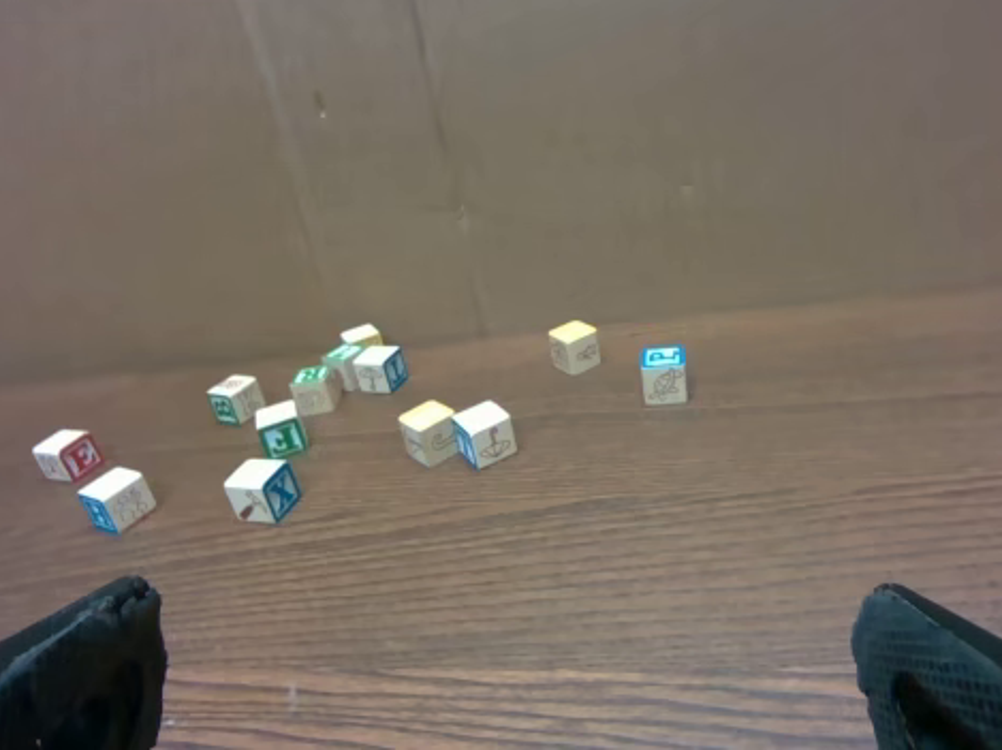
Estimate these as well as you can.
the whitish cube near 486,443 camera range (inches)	17.8
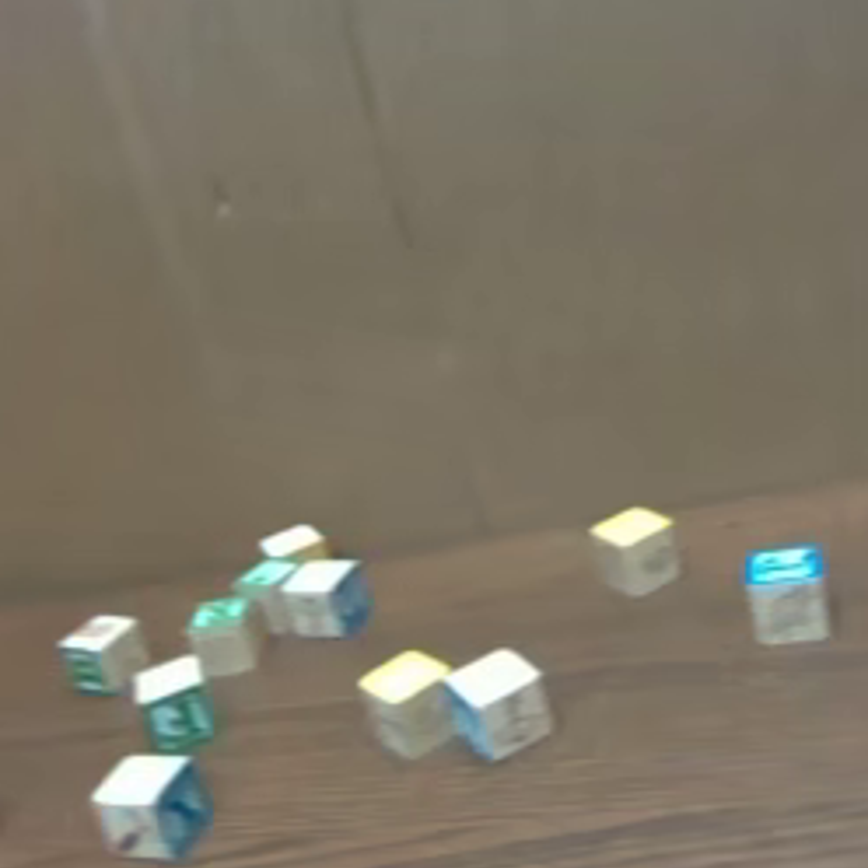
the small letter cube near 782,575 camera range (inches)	18.8
